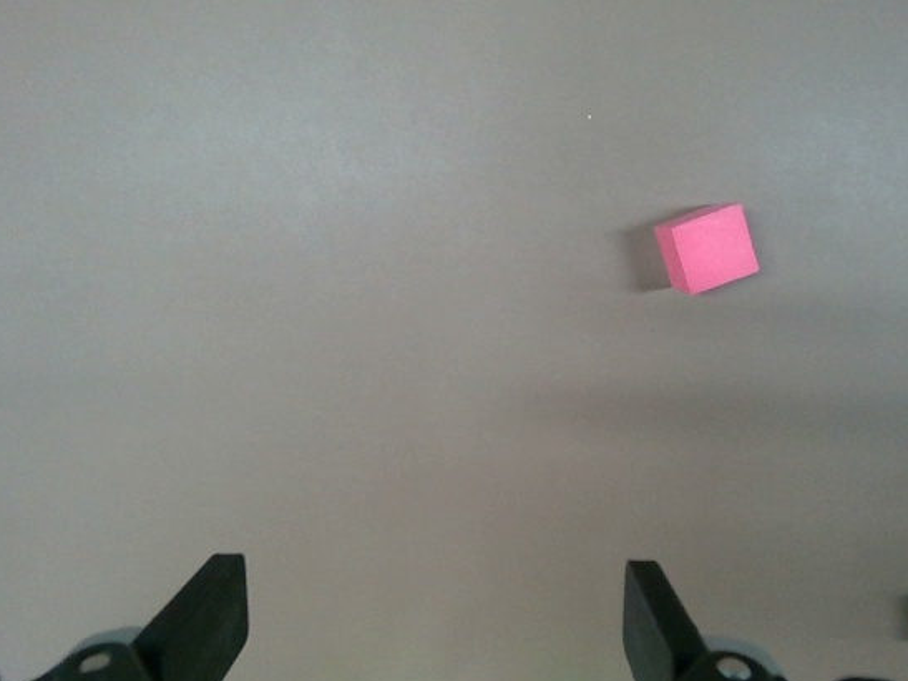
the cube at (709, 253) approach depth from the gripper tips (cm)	37.6
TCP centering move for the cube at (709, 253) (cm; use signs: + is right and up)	[20.2, 11.2]
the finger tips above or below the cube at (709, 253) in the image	below
